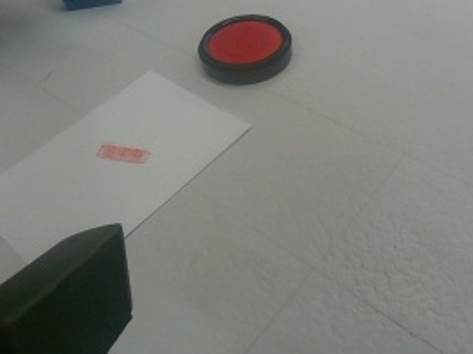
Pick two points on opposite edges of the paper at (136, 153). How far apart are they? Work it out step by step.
Physical size ≈ 14.6 cm
Opposite edges: (9, 241), (208, 104)
Apparent size = √((208 - 9)² + (241 - 104)²) = 242 px
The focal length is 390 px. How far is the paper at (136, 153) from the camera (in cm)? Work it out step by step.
Depth = focal length · physical size / apparent size = 390 · 14.6 / 242 = 23.5 cm
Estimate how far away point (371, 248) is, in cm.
20.0
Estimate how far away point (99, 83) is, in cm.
29.3
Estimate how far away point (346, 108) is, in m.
0.26
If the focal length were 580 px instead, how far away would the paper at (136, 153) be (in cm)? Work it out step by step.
Depth = focal length · physical size / apparent size = 580 · 14.6 / 242 = 35.0 cm
